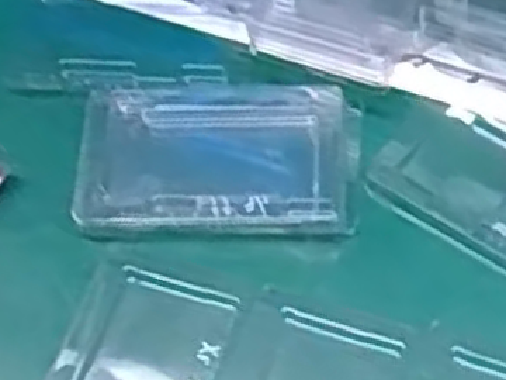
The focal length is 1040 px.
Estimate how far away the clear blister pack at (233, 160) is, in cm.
52.0
